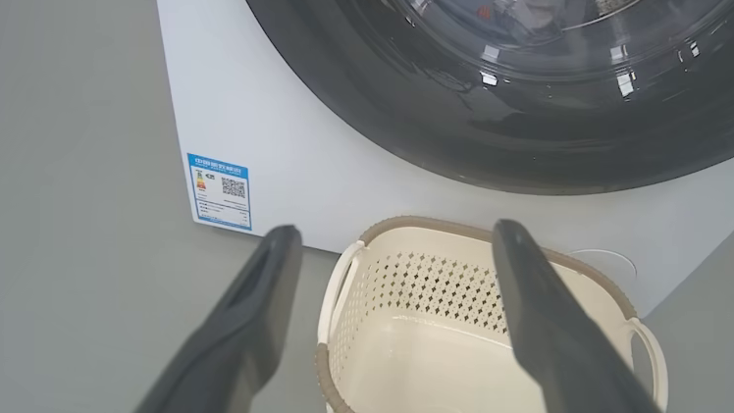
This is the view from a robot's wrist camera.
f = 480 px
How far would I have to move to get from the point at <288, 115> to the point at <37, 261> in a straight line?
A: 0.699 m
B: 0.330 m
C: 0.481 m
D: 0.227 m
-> B
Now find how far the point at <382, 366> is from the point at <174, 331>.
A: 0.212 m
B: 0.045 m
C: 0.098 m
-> A
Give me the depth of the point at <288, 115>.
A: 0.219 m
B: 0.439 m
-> B
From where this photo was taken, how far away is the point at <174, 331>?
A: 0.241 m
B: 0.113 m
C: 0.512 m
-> C
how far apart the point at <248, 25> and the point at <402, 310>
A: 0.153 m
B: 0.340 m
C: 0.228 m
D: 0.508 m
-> B
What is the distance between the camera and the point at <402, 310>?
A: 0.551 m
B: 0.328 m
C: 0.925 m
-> A
